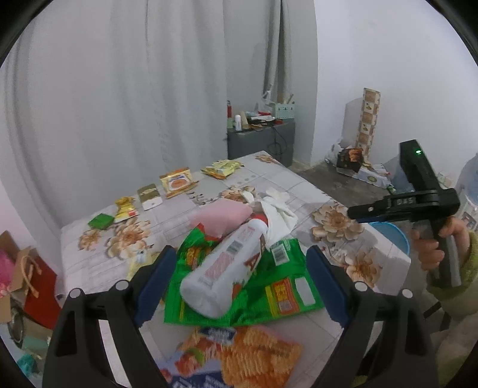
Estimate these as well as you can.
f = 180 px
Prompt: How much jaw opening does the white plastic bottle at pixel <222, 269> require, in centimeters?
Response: 5.6 centimeters

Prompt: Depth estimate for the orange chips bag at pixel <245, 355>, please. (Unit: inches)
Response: 6.6 inches

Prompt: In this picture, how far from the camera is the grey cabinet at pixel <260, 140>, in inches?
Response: 46.3 inches

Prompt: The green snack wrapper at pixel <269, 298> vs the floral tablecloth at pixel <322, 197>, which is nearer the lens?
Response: The green snack wrapper

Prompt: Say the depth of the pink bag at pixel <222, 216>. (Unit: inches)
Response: 13.4 inches

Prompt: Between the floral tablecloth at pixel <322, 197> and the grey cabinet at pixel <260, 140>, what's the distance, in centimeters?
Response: 85.0 centimeters

